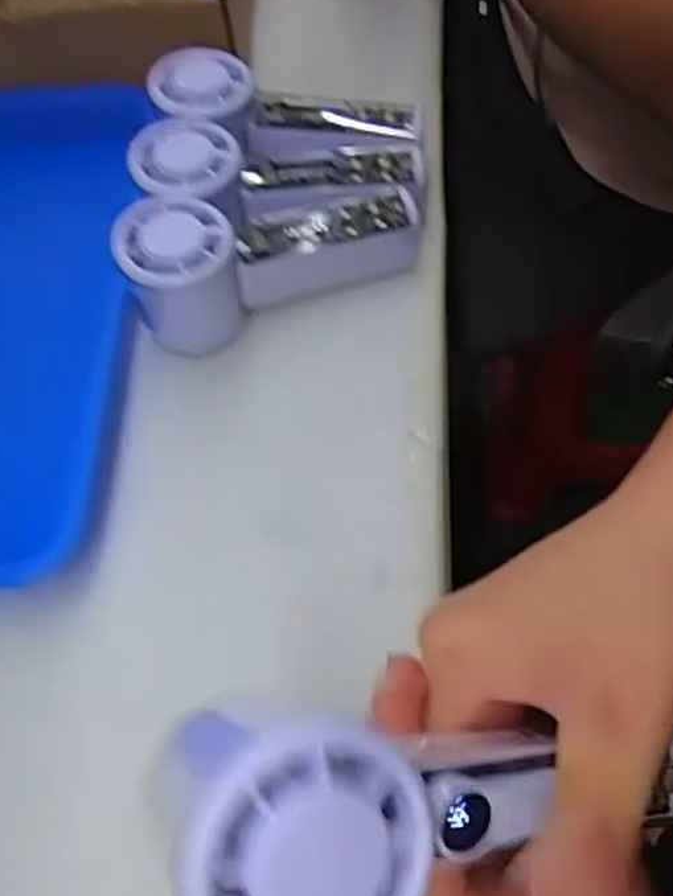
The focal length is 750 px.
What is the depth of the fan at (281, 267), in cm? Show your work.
Opposite edges: (112, 257), (418, 248)
True size: about 16.5 cm
Apparent size = sqrt((418 - 112)^2 + (257 - 248)^2) = 306 px
Distance = focal length * true size / apparent size = 750 * 16.5 / 306 = 40.4 cm
